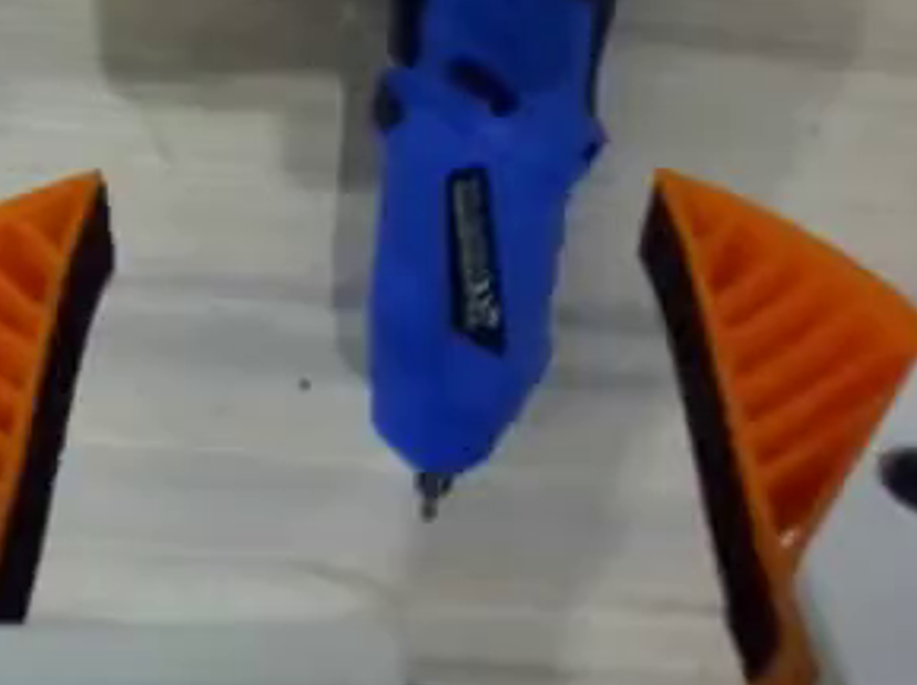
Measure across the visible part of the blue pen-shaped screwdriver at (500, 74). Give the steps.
Real span ≈ 4.9 cm
Opposite edges: (387, 60), (598, 86)
Apparent span = √((598 - 387)² + (86 - 60)²) = 213 px
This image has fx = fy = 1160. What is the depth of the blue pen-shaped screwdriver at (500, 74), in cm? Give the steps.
Distance = focal length · real span / apparent span = 1160 · 4.9 / 213 = 26.7 cm
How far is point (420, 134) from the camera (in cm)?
26.7
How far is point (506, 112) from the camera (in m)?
0.26
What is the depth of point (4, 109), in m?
0.30
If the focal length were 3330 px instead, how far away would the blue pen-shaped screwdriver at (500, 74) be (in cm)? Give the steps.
Distance = focal length · real span / apparent span = 3330 · 4.9 / 213 = 76.6 cm
